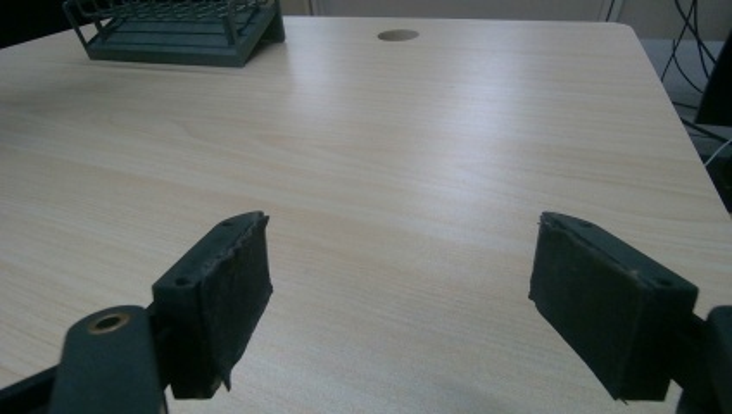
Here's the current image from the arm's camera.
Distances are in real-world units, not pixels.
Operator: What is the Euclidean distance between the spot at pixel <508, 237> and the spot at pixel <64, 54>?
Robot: 58 cm
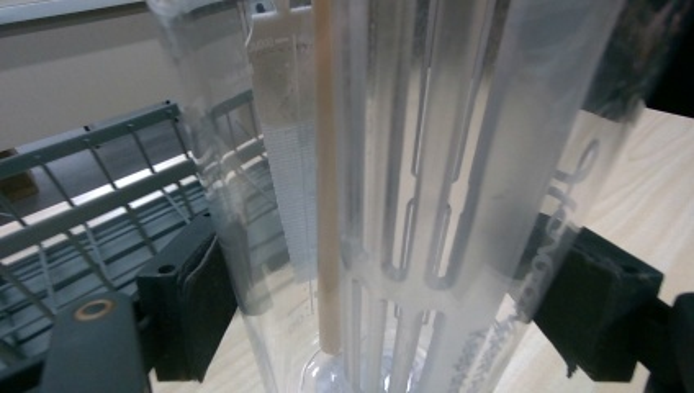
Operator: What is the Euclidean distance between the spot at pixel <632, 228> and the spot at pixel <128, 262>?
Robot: 37 cm
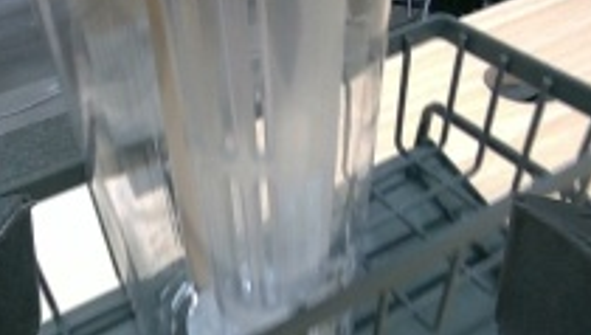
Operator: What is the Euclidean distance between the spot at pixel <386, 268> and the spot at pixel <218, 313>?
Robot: 5 cm
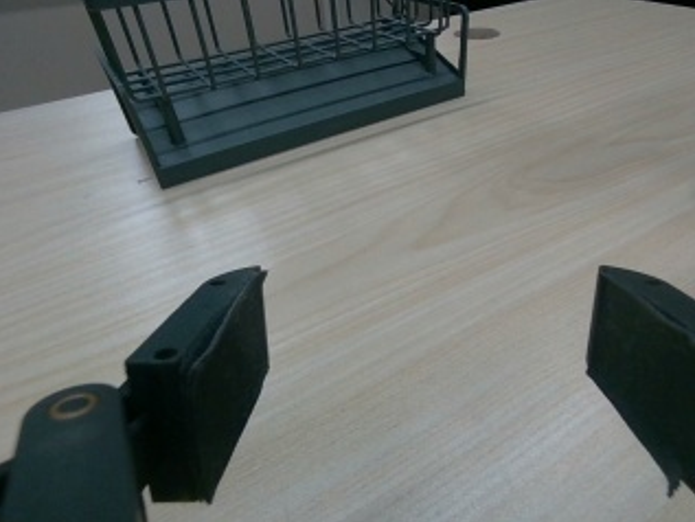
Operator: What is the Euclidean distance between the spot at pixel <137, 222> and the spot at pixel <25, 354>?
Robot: 9 cm
